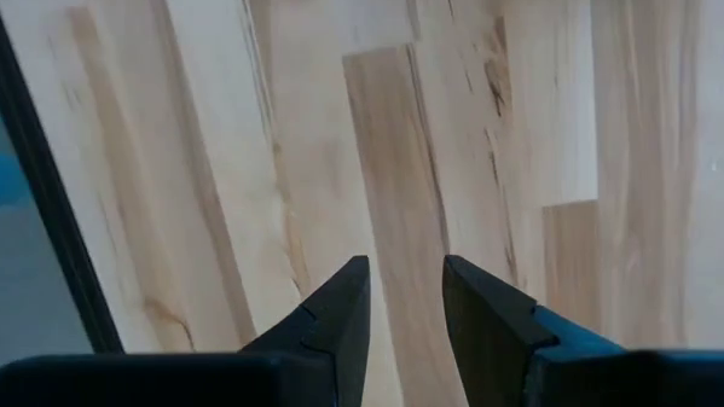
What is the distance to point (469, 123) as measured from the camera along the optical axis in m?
0.217

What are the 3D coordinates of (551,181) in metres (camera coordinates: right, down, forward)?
(0.108, -0.012, 0.221)

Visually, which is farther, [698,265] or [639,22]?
[698,265]

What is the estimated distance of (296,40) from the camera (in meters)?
0.214

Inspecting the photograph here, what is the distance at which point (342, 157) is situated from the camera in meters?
0.228

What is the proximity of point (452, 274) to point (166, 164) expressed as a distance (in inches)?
8.02

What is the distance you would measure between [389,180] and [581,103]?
11.3 cm

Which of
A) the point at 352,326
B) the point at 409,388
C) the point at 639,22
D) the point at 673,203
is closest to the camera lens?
the point at 352,326

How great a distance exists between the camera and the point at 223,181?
237mm

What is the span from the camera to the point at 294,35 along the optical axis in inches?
8.41

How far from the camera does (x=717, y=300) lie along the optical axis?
0.752ft

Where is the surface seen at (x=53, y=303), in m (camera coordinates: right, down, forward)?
(-0.954, 0.311, 1.238)

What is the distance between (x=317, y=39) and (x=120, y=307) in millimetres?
215

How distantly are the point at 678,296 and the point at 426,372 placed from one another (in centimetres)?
16.2

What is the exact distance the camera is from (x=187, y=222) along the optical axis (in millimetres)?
246

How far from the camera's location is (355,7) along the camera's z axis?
20.8cm

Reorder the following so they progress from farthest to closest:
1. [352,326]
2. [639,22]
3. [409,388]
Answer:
[409,388]
[639,22]
[352,326]

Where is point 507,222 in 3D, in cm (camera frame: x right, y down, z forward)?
(8.5, 1.1, 22.9)

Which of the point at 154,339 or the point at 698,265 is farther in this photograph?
the point at 154,339

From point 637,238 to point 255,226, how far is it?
0.228 metres

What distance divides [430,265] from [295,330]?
183 mm

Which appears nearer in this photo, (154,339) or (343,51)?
(343,51)

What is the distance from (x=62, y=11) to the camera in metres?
0.221
